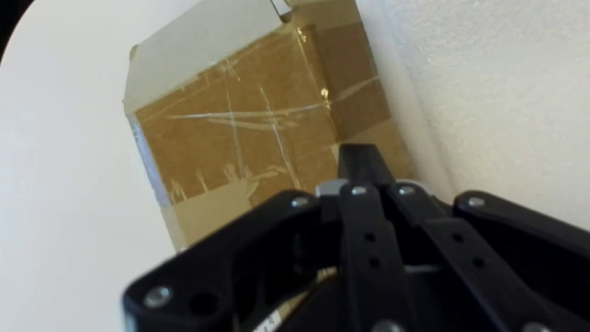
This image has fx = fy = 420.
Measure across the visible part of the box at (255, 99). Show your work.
Physical span: about 12.8 cm
Endpoints: (137, 141), (372, 59)
Span in the image = sqrt((372 - 137)^2 + (141 - 59)^2) = 249 px
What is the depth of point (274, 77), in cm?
18.1
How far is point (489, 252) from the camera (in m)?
0.09
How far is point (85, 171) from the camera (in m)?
0.32
